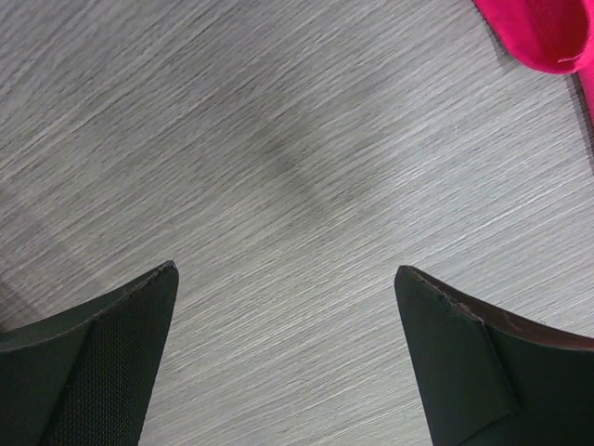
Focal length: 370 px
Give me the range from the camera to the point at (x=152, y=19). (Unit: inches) About 6.1 in.
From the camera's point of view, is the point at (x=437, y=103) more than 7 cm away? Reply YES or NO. YES
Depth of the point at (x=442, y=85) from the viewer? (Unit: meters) 0.167 m, roughly.
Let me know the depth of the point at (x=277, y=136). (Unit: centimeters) Looks like 17.7 cm.
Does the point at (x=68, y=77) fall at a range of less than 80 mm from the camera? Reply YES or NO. NO
